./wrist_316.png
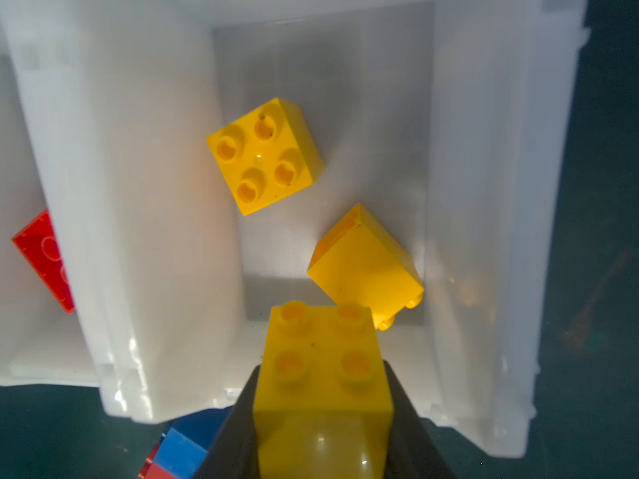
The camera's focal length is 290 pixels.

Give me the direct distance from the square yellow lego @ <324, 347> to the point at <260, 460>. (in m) 0.029 m
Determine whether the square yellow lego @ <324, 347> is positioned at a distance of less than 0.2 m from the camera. yes
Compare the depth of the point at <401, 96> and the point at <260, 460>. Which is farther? the point at <401, 96>
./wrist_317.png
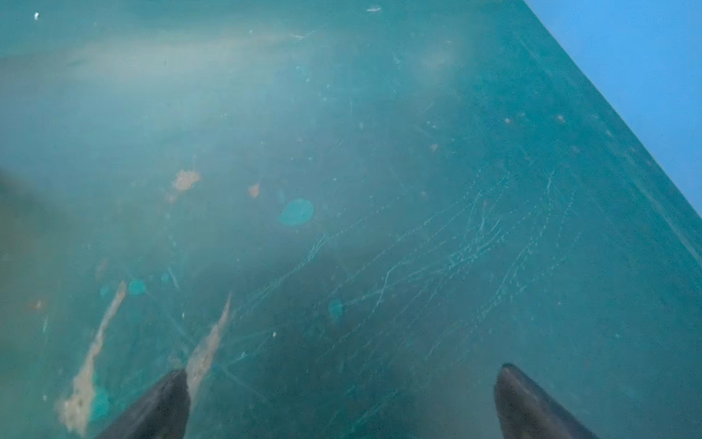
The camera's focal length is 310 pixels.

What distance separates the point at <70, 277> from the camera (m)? 0.149 m
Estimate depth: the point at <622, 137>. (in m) 0.227 m
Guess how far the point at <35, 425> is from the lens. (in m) 0.123 m
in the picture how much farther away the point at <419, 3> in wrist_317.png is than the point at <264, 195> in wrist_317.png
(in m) 0.101 m
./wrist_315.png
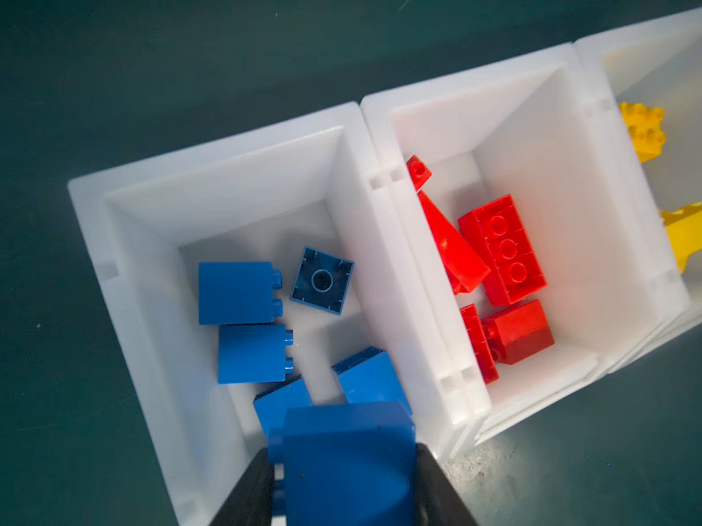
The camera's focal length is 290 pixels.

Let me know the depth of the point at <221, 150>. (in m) 0.122 m
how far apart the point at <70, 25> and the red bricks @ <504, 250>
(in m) 0.313 m
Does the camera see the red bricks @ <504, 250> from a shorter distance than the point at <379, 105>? no
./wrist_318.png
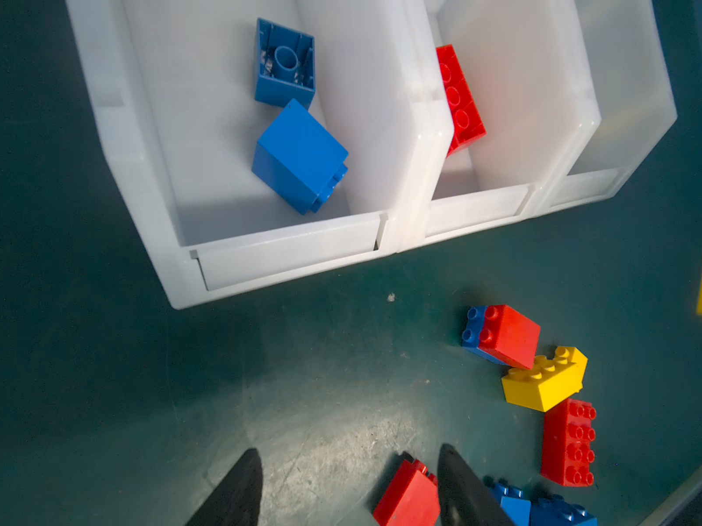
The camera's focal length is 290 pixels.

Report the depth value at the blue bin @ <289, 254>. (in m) 0.140 m
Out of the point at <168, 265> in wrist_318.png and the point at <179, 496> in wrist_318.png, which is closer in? the point at <168, 265> in wrist_318.png
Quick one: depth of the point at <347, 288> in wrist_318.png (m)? 0.193 m
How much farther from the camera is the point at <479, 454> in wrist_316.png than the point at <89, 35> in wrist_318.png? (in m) 0.102 m
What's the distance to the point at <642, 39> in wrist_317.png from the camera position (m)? 0.226 m
